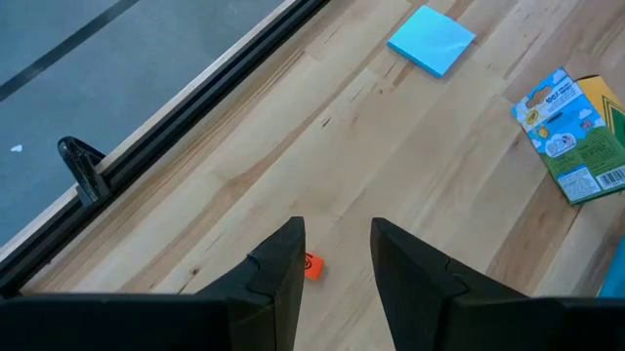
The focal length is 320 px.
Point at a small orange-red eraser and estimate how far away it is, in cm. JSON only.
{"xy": [313, 266], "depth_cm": 29.5}
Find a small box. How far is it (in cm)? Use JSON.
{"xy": [431, 39], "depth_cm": 38.3}
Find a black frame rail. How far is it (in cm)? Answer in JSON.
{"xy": [40, 248], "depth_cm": 29.5}
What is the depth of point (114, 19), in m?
1.60
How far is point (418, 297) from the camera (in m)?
0.07
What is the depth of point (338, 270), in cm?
29.8
